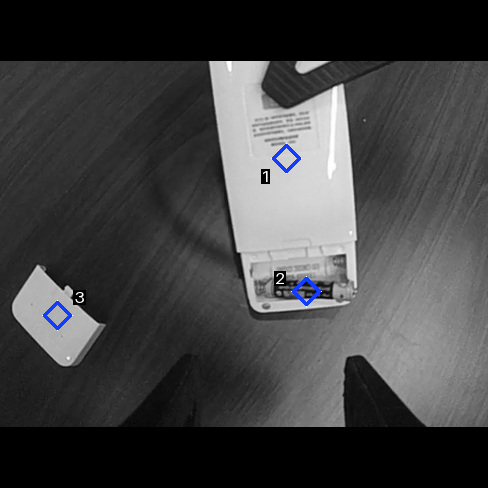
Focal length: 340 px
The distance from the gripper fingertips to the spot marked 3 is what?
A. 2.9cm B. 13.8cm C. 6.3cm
B.

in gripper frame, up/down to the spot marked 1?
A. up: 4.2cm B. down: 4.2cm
A.

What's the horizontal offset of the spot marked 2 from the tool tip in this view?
right: 1.5cm

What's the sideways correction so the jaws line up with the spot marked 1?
right: 0.5cm

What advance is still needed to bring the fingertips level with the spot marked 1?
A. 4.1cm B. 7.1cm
B.

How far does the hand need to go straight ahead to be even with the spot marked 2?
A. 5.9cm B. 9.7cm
A.

